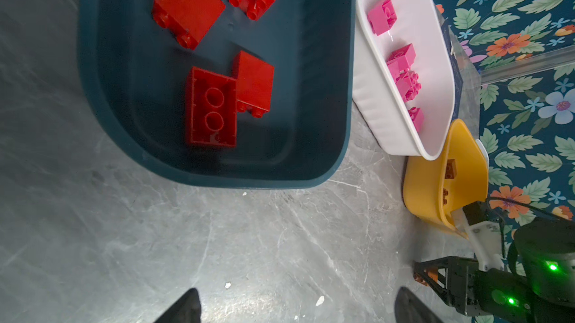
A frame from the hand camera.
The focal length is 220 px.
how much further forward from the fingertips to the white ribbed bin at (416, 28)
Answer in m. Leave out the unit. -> 0.317
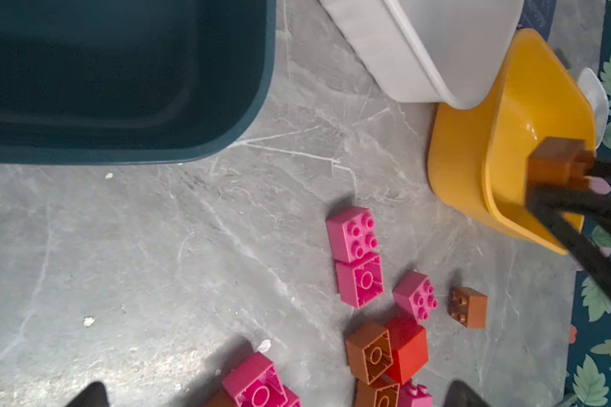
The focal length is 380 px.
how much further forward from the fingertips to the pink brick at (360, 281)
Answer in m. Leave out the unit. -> 0.168
